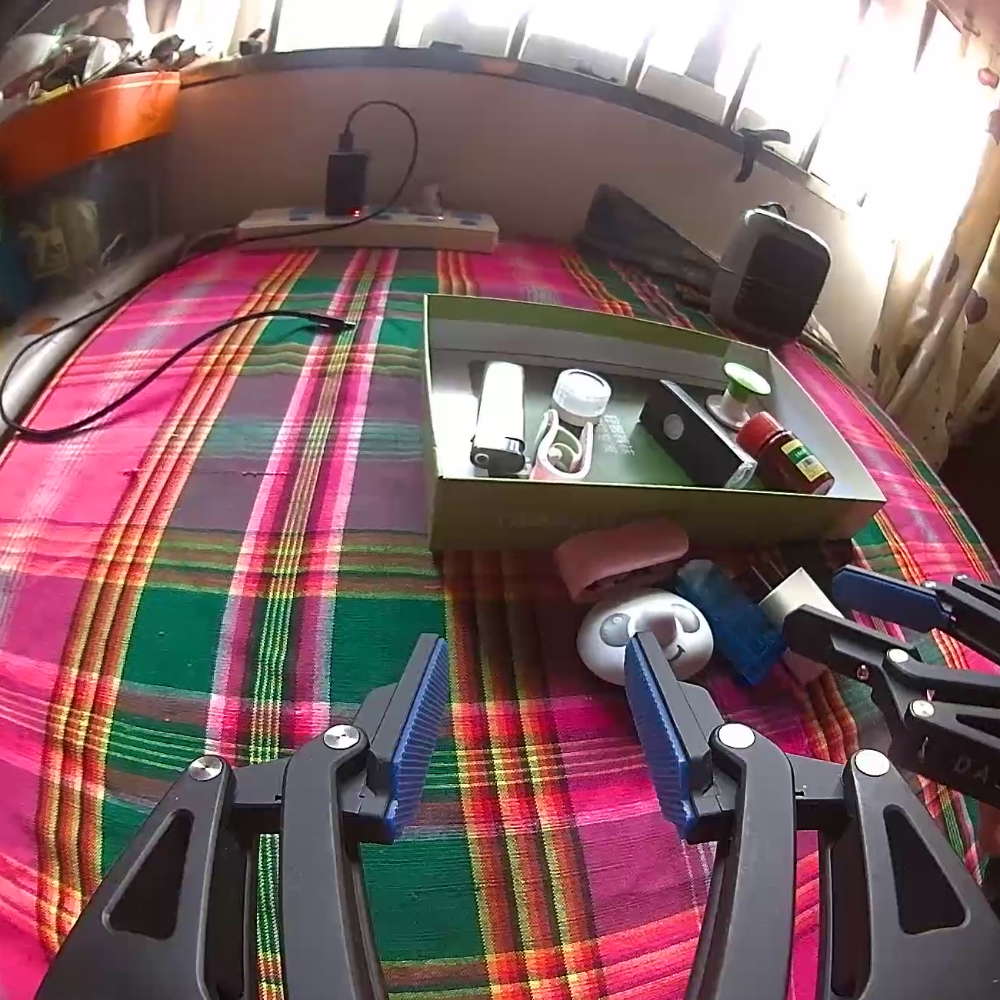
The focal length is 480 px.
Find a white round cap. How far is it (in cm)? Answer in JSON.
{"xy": [583, 394], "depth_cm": 22.4}
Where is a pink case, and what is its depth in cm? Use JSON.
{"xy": [639, 553], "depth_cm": 16.0}
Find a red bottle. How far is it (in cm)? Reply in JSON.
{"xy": [788, 467], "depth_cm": 22.2}
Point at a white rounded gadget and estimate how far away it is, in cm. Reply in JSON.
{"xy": [681, 630], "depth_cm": 14.4}
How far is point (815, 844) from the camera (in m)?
0.12
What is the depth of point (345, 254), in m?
0.35
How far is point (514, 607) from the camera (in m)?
0.16
